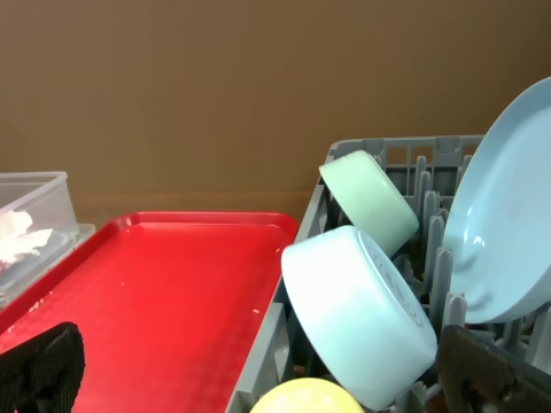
(1) How far do I shift left or right to line up with the blue plate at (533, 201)?
A) left: 21 centimeters B) right: 21 centimeters
Solution: B) right: 21 centimeters
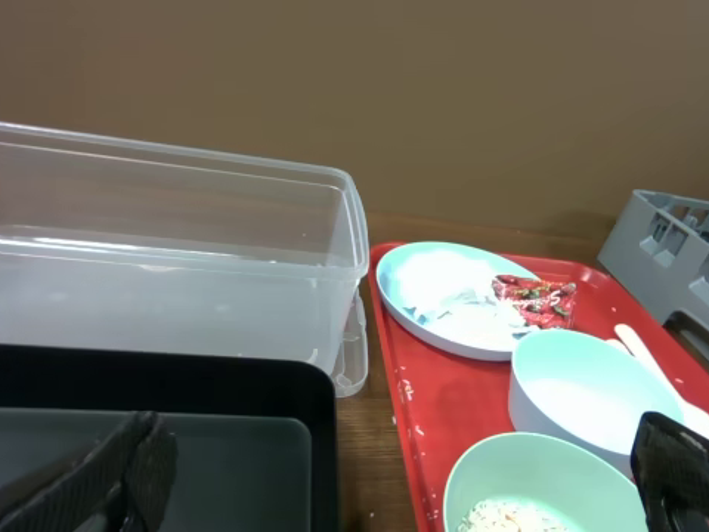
(2) How far do I shift left or right to line up with the green bowl at (523, 466)?
A) left: 7 centimeters B) right: 7 centimeters
Solution: B) right: 7 centimeters
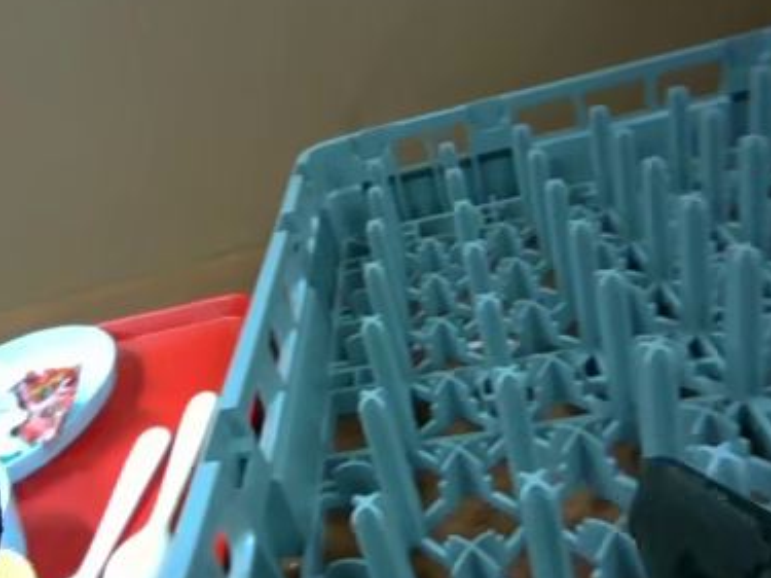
(3) How far do I shift left or right to line up with the white spoon at (132, 570)?
A) left: 9 centimeters B) right: 9 centimeters
Solution: A) left: 9 centimeters
